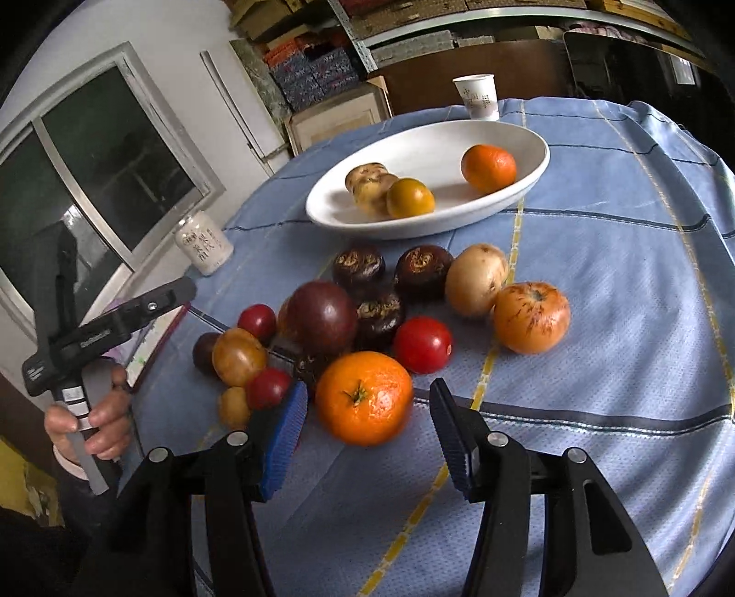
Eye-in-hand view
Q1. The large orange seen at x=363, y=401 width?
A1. Roughly 42 millimetres.

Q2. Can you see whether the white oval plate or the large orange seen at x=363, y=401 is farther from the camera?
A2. The white oval plate.

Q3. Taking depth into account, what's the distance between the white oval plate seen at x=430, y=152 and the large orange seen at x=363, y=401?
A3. Roughly 331 millimetres.

